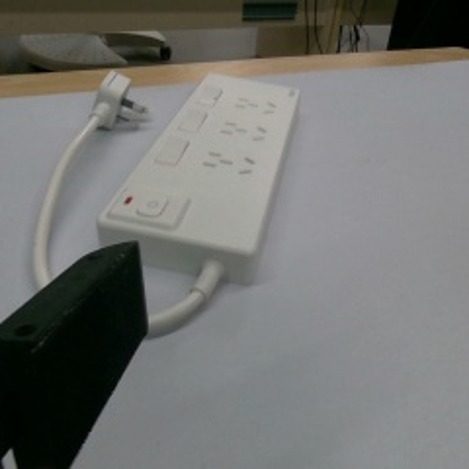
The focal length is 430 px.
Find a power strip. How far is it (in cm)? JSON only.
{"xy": [190, 206], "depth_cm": 23.9}
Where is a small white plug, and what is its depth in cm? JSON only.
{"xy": [112, 108], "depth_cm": 31.8}
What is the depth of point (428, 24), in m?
1.382
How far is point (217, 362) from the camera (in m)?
0.198
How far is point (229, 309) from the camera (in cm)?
22.1
